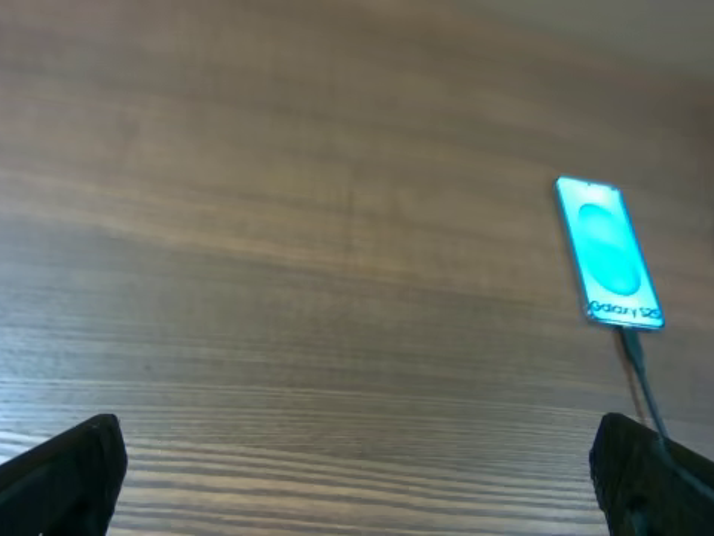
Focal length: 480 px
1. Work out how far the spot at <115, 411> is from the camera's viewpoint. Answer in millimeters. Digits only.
252
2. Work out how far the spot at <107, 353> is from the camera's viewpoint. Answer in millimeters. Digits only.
266
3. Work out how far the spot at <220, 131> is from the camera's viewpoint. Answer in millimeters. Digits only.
367
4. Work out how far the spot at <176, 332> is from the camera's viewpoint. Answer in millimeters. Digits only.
282
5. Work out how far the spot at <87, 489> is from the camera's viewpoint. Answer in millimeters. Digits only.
82
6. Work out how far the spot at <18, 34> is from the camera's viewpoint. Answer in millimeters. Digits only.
363
